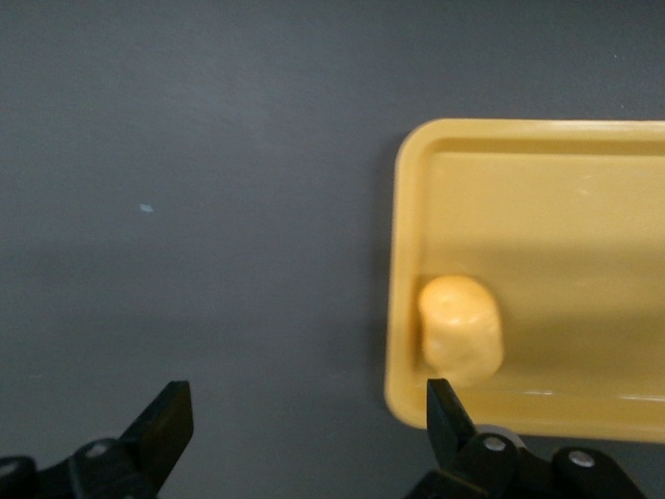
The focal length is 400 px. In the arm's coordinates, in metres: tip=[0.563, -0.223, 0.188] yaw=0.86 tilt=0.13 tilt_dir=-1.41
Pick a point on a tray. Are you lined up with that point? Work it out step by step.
Tray: pixel (540, 207)
Going straight down, the gripper lands at: (341, 284)
Gap right in the picture: about 0.163 m
Gap up in the picture: about 0.065 m
Picture right, in the arm's axes = (cos(yaw), sin(yaw)) = (cos(0.86), sin(0.86)) = (0.652, 0.758)
Picture up, in the arm's axes = (-sin(yaw), cos(yaw)) = (-0.758, 0.652)
Move = gap right * picture right + gap up * picture up = 0.163 * (0.652, 0.758) + 0.065 * (-0.758, 0.652) = (0.057, 0.166) m
Target = tip + move = (0.563, -0.223) + (0.057, 0.166) = (0.620, -0.057) m
Length of the move = sqrt(0.057^2 + 0.166^2) = 0.176 m
Lined up (within 0.02 m)? 0.176 >= 0.02, so no
